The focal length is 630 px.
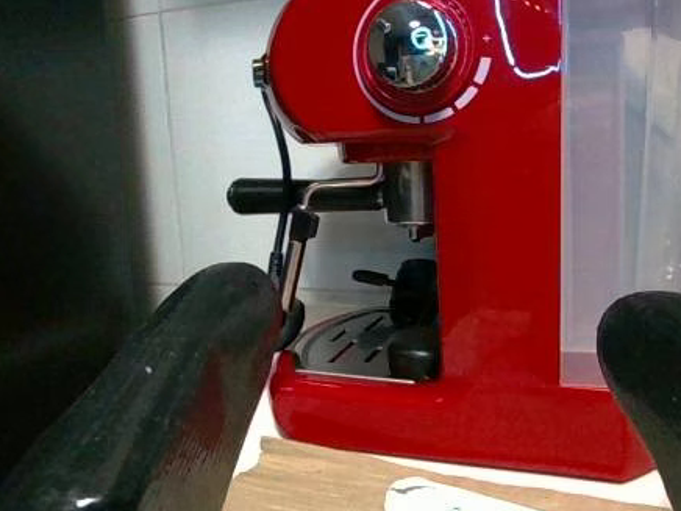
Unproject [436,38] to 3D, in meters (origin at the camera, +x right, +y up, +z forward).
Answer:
(0.046, 0.106, 0.303)

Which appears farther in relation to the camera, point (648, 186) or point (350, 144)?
point (350, 144)

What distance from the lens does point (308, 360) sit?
0.418 meters

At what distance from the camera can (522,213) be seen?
310 mm

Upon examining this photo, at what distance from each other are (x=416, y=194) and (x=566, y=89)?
0.135 m

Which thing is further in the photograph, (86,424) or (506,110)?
(506,110)

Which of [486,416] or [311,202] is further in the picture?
[311,202]

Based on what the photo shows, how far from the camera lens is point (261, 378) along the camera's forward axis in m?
0.098

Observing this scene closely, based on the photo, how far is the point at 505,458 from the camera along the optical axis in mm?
330

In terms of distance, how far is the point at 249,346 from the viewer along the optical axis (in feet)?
0.294

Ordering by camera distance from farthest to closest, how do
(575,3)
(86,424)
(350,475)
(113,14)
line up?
1. (113,14)
2. (350,475)
3. (575,3)
4. (86,424)

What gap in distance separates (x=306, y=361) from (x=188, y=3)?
0.395 metres

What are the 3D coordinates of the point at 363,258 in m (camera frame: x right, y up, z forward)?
(0.020, -0.004, 0.581)

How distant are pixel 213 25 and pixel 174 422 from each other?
1.986 feet

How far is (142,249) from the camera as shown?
0.679 metres

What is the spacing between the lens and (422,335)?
1.256 feet

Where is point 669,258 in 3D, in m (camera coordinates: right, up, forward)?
(0.166, -0.002, 0.305)

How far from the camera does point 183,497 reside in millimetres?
67

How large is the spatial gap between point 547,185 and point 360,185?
14.1 cm

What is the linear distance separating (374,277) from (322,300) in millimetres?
95

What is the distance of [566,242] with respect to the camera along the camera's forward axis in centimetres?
30.4

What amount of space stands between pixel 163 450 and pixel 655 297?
0.069 meters

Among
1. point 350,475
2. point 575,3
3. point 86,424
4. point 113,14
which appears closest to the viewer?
point 86,424
